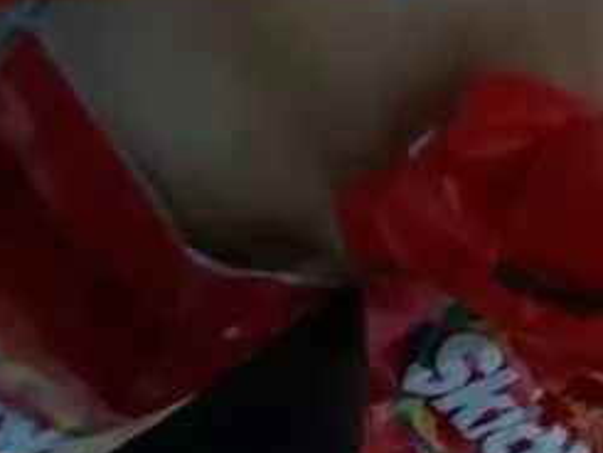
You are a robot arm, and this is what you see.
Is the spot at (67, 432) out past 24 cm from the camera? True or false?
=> False
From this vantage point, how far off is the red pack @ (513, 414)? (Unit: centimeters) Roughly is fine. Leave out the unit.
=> 11
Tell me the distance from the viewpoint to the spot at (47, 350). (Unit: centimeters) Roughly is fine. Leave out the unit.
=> 9
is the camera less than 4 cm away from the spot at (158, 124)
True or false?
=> False
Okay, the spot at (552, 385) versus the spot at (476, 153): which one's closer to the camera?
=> spot at (476, 153)
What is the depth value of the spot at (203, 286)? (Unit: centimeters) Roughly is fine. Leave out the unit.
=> 10
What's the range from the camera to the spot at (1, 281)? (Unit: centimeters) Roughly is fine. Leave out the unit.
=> 9
